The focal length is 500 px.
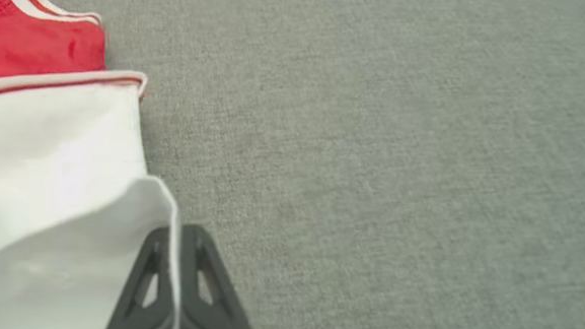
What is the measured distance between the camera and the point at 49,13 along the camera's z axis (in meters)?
0.22

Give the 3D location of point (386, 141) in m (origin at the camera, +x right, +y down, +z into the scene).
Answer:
(0.035, -0.008, 0.208)

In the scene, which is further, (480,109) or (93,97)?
(480,109)

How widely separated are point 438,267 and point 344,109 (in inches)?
2.91

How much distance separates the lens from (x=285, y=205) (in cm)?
17.9

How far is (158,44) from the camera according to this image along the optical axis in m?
0.23

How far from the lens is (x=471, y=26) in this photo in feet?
0.91

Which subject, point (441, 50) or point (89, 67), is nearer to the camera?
point (89, 67)

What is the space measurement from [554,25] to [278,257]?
0.679 ft

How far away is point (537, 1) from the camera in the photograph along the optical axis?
0.31m

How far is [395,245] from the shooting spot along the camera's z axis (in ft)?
0.58

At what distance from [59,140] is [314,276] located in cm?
10.0

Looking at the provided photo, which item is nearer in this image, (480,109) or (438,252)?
(438,252)

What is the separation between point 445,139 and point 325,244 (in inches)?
2.87

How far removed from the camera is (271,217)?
0.17 meters

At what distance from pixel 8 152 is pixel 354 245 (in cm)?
12.2

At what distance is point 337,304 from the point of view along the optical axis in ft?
0.52

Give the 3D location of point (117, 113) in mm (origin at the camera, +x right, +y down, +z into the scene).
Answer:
(-64, -20, 179)

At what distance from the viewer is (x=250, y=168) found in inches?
7.35

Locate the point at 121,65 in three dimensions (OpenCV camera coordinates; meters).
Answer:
(-0.074, -0.044, 0.213)

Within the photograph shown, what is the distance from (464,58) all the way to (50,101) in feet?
0.61
